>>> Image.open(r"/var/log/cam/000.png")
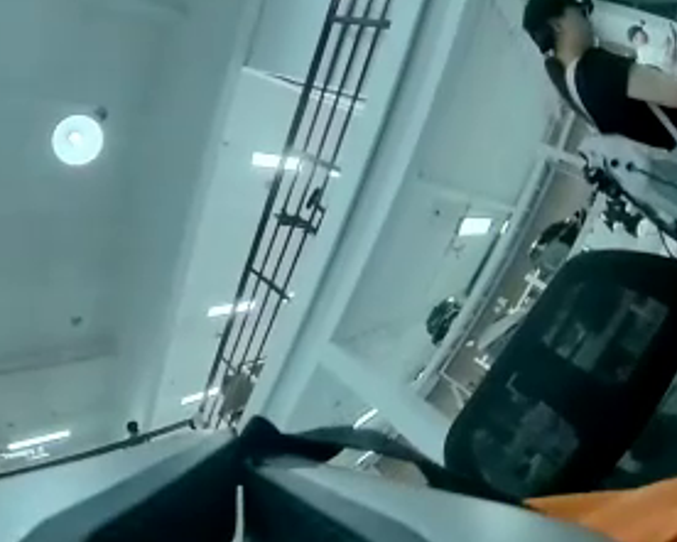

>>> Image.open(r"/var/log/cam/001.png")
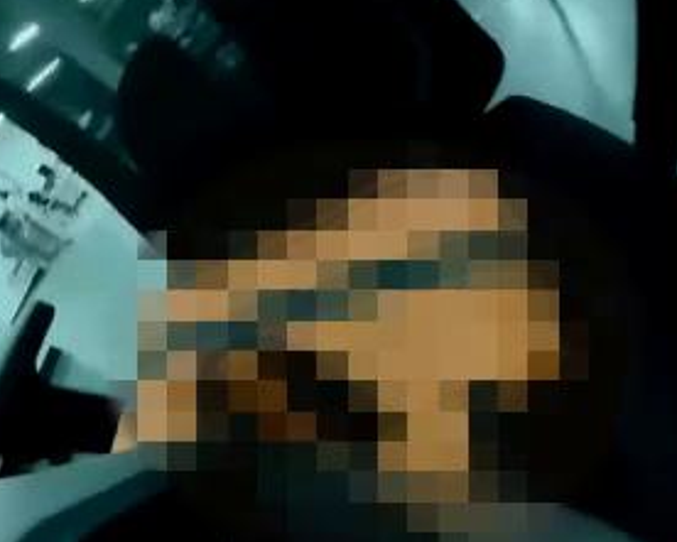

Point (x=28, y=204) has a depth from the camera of 434 centimeters.
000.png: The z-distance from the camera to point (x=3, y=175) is 327 centimeters.
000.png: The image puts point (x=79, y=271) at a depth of 473 centimeters.
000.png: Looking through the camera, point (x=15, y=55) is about 274 centimeters away.
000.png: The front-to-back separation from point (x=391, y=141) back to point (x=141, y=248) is 237 centimeters.
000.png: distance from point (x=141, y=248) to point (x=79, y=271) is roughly 104 centimeters
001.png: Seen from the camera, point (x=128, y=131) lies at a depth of 36 centimeters.
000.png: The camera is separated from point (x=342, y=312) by 320 centimeters.
